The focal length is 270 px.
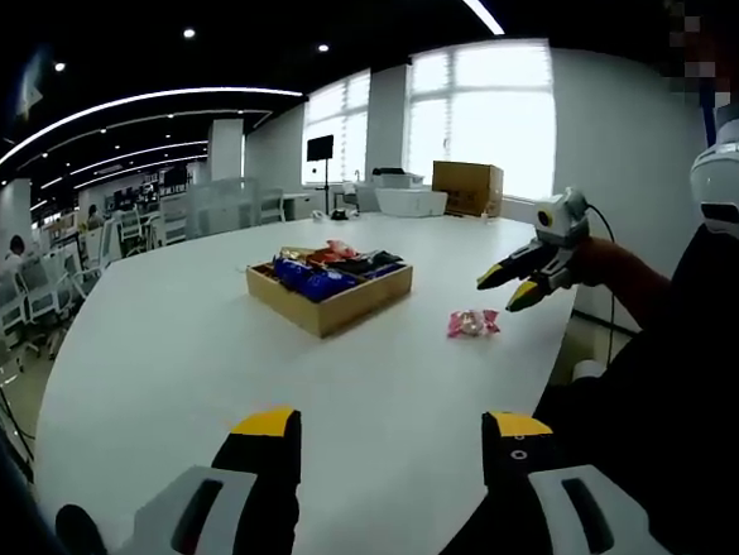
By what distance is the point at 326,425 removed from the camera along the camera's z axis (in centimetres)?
19.1

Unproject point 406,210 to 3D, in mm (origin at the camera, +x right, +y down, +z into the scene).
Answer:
(193, -360, 1382)

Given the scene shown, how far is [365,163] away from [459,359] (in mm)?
3427

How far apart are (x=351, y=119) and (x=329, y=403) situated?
398.5 cm

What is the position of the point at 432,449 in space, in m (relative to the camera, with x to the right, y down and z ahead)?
(0.046, 0.130, 0.167)

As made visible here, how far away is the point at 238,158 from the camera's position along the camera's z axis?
4.712 m

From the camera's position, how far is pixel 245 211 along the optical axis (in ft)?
4.205

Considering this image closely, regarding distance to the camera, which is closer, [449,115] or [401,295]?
[401,295]

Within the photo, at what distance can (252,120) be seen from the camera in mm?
5025

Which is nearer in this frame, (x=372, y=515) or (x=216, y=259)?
(x=372, y=515)

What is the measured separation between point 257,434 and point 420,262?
56.6 centimetres

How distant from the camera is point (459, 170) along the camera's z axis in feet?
5.675

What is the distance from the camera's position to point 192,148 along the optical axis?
193.71 inches

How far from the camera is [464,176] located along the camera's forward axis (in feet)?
5.617

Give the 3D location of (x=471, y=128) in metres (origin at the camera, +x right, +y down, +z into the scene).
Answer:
(1.002, -1.527, 2.235)

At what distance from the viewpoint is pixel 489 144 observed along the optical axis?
2.165m

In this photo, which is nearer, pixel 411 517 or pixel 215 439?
pixel 411 517

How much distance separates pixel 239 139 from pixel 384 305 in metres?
5.849

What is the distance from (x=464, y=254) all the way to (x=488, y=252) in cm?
11.4

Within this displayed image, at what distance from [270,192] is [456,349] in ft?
10.801

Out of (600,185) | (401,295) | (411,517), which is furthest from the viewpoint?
(600,185)

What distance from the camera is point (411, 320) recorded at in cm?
35.7

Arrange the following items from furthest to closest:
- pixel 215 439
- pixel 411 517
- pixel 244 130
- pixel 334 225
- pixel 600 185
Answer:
1. pixel 244 130
2. pixel 600 185
3. pixel 334 225
4. pixel 215 439
5. pixel 411 517
